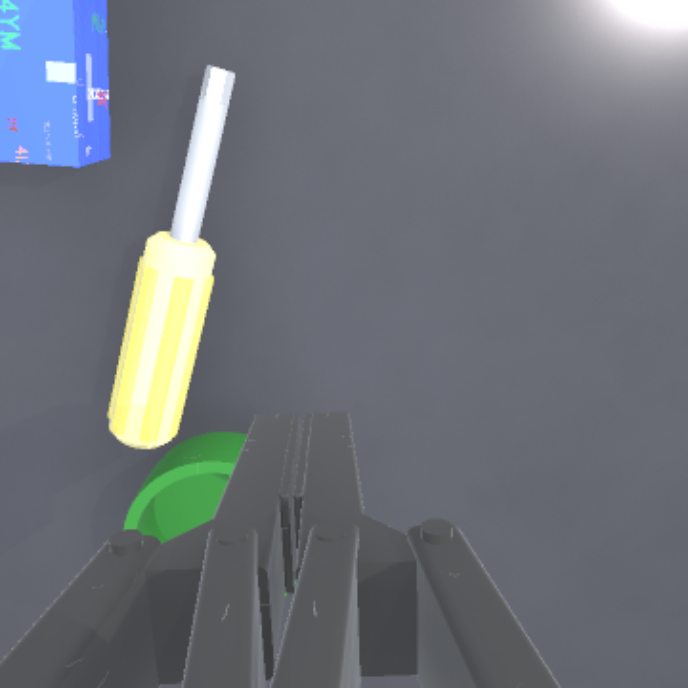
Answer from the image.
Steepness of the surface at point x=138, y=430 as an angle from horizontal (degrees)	7 degrees
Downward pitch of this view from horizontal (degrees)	71 degrees
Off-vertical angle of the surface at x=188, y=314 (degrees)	38 degrees
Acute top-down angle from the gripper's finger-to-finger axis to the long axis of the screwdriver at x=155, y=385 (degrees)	72 degrees
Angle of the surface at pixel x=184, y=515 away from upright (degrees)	90 degrees
